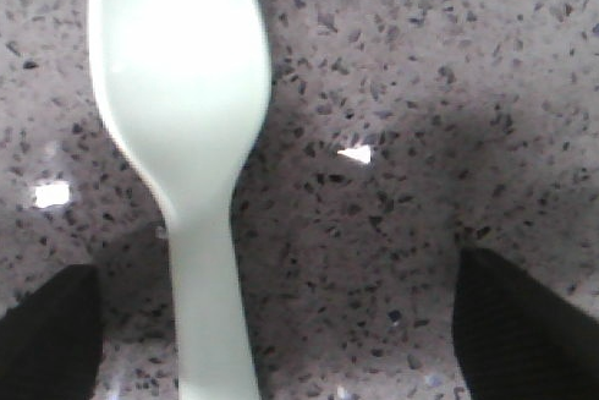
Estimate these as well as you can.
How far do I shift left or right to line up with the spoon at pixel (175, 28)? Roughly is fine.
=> Left: 2 cm.
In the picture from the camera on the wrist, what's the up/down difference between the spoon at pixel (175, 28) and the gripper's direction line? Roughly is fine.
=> Up: 5 cm.
